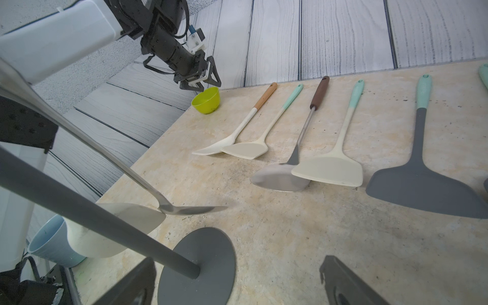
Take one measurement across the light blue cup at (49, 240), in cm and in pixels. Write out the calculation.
Actual size ≈ 10.2 cm
Endpoints: (41, 227), (64, 266)
Size in pixels = sqrt((64 - 41)^2 + (266 - 227)^2) = 45 px
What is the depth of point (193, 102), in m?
0.63
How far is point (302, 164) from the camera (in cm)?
28.3
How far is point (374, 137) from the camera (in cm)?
29.3
